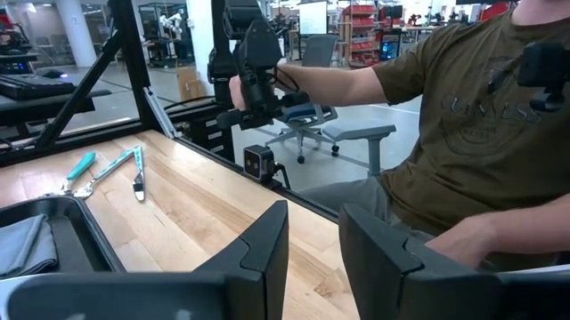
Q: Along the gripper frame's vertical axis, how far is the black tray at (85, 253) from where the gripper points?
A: down 0.15 m
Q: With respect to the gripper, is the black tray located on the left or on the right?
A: left
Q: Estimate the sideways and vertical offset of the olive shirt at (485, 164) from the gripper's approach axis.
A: right 0.29 m / down 0.10 m
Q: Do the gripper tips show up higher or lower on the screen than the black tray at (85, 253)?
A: higher
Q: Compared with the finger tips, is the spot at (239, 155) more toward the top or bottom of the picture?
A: top
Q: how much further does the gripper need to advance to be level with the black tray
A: ~0.17 m
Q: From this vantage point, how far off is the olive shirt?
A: ~0.43 m
